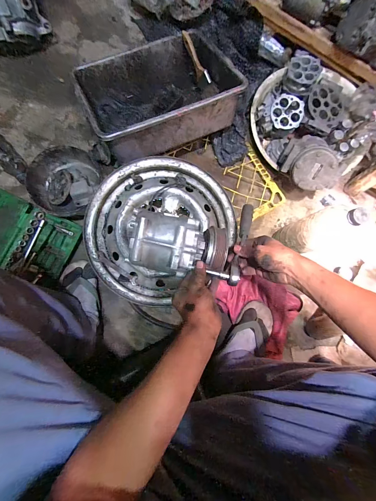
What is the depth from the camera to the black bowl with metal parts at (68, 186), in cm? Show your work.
Opposite edges: (25, 181), (101, 181)
Real size across the view ≈ 22.3 cm
Size in the image = 101 - 25 = 76 px
Focal length ≈ 250 px
Distance from the camera = focal length * real size / size in the image = 250 * 22.3 / 76 = 73.4 cm
